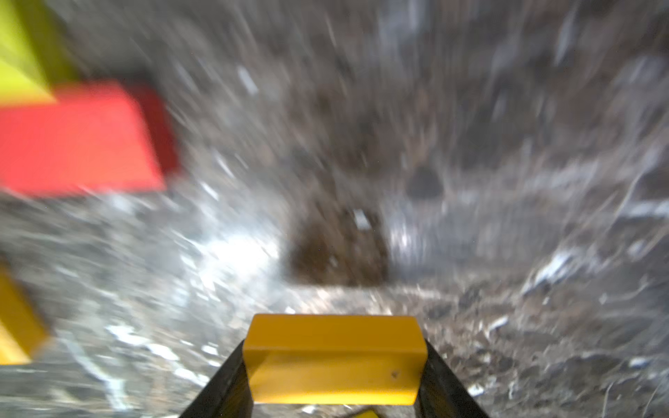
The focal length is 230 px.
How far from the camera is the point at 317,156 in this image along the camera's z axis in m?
0.10

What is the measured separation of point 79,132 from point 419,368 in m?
0.14

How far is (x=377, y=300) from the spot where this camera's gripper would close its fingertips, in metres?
0.04

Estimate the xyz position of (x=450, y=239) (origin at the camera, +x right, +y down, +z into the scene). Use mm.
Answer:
(56, 11, 111)

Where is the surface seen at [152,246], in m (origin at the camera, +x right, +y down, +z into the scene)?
(-0.086, 0.015, 0.113)

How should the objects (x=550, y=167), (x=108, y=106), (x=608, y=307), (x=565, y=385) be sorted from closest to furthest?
(x=108, y=106)
(x=550, y=167)
(x=608, y=307)
(x=565, y=385)

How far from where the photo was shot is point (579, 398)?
15.1 centimetres

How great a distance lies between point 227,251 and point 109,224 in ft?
0.18

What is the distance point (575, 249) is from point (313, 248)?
4.93 inches

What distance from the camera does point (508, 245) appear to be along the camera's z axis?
4.39 inches

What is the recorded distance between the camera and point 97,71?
0.09m

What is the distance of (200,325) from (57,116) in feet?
0.34

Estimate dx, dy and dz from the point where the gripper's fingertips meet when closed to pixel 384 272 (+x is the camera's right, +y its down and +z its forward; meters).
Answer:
(0.026, -0.023, 0.022)

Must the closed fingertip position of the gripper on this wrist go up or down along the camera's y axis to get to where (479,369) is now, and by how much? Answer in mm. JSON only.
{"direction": "down", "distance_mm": 38}

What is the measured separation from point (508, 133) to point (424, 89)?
1.51 inches

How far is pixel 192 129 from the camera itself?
0.09 metres

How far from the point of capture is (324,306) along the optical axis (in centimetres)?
12.6

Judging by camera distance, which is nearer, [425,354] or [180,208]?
[425,354]

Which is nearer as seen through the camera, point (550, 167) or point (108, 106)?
point (108, 106)

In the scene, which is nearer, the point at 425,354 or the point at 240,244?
the point at 425,354

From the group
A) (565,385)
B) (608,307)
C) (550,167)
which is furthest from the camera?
(565,385)

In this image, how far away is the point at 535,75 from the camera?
8.6 centimetres

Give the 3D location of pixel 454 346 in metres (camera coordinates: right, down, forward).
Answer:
(0.071, 0.072, 0.136)

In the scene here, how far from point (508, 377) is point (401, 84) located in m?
0.17

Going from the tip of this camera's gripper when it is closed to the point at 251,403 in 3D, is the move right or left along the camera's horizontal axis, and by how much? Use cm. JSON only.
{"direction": "left", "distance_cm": 3.0}

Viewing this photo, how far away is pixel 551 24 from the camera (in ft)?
0.26

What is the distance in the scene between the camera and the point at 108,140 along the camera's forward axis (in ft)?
0.27
